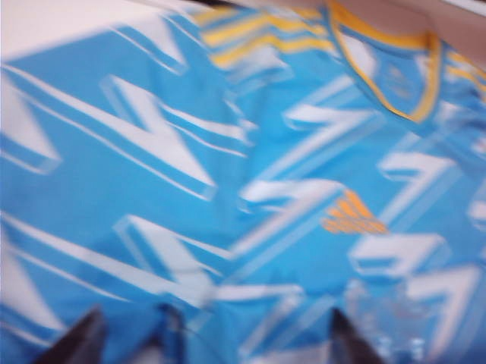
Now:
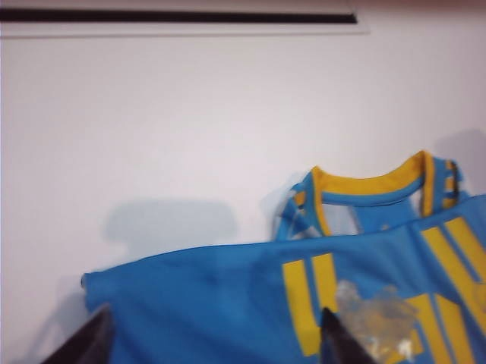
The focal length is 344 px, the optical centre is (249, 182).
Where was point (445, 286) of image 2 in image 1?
out of view
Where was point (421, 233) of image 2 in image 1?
out of view
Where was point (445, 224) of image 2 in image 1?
out of view
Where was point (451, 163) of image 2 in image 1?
out of view
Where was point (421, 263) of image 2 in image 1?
out of view
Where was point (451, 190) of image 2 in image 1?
out of view
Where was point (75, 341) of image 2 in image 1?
on the gripper
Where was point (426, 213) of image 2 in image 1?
out of view
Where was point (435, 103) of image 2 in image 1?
out of view
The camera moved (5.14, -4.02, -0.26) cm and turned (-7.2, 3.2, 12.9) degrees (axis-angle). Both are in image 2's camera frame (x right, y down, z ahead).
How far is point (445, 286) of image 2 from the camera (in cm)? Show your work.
Same point in image 1: out of view, so can't triangulate
Estimated depth ≈ 27.2 cm
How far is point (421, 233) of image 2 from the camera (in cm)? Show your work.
Same point in image 1: out of view, so can't triangulate
Estimated depth ≈ 29.2 cm
